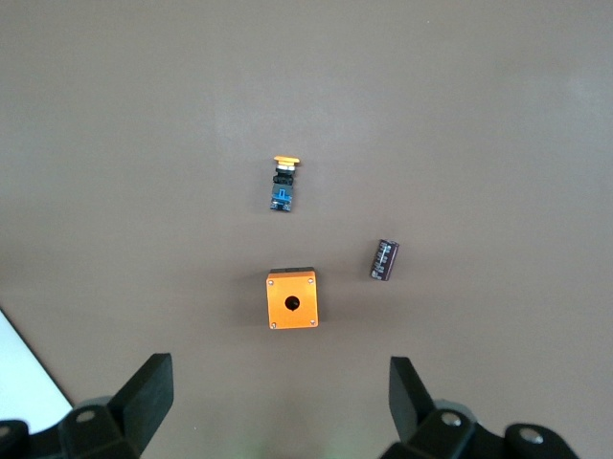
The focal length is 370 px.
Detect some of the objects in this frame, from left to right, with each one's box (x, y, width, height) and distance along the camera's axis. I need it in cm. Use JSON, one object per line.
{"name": "orange square box", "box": [266, 267, 52, 62], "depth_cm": 54.6}
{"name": "black cylindrical capacitor", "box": [371, 239, 28, 42], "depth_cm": 57.9}

